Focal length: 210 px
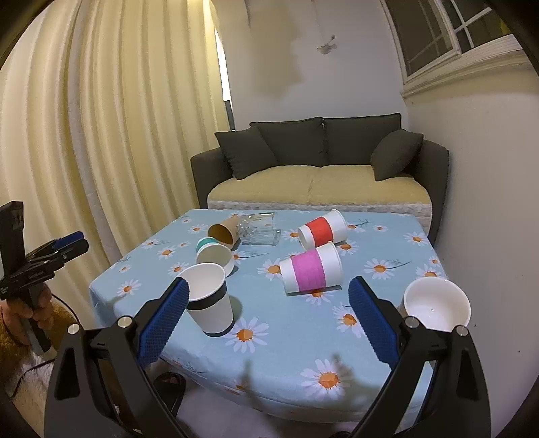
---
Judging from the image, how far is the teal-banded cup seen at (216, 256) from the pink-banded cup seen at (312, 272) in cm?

18.2

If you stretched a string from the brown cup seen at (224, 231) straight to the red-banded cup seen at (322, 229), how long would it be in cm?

22.3

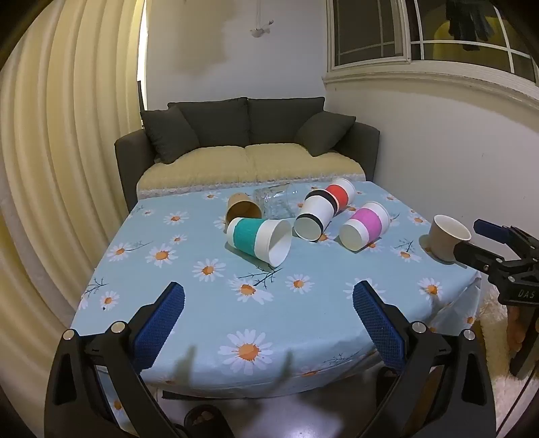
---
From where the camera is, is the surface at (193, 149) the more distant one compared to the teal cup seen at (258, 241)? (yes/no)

Yes

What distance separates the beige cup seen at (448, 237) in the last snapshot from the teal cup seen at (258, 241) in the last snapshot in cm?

35.7

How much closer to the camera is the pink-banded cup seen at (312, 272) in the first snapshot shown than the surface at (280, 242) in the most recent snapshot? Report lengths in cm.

5.0

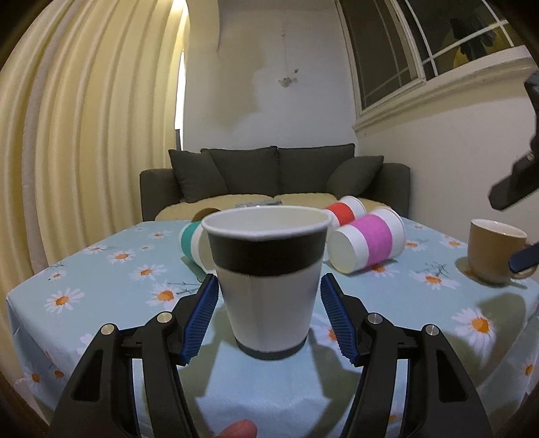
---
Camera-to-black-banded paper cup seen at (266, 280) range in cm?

9.1

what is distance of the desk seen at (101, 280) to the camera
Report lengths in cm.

20.2

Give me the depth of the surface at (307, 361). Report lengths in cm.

11.3

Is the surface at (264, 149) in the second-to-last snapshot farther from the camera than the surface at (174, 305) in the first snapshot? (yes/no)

Yes

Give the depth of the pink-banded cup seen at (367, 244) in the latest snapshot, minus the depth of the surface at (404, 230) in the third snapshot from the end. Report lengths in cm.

-22.1

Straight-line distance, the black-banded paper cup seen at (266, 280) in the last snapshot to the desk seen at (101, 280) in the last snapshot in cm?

25.6

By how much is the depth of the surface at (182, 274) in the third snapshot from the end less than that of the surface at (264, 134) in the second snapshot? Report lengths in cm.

104.1

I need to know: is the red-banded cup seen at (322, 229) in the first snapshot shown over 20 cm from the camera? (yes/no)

Yes

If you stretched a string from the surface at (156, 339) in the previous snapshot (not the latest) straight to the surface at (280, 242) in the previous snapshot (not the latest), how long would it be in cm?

28.5

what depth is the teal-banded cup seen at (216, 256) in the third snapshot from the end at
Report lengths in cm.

37.8

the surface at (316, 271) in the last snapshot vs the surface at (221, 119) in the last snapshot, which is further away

surface at (221, 119) in the last snapshot

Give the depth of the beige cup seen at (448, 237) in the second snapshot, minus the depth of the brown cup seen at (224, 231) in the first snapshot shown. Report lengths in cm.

-18.6

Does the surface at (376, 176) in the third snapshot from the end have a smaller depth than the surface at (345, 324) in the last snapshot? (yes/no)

No

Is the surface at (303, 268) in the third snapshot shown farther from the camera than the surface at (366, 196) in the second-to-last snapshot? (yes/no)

No

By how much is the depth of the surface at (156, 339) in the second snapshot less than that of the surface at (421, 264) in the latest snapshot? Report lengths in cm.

15.8

